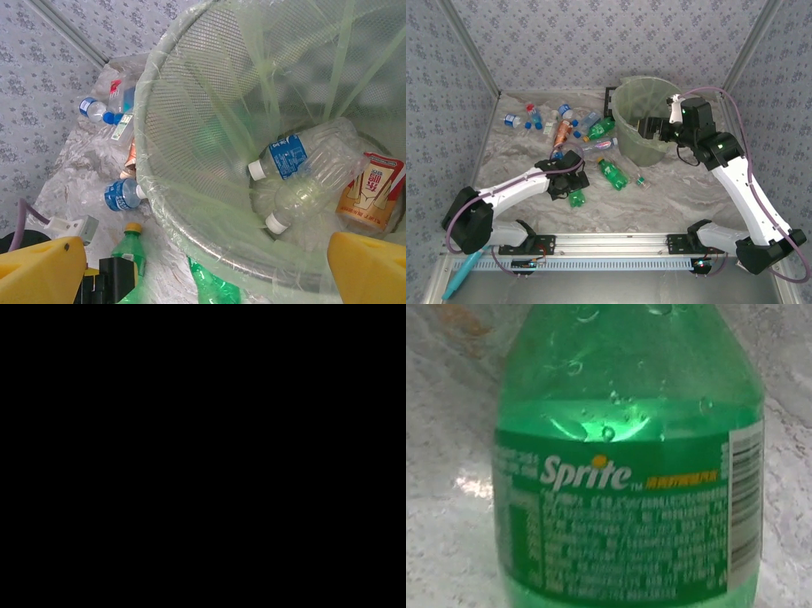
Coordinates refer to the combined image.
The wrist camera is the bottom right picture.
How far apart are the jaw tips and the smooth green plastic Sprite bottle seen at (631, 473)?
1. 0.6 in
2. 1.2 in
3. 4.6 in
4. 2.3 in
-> 2
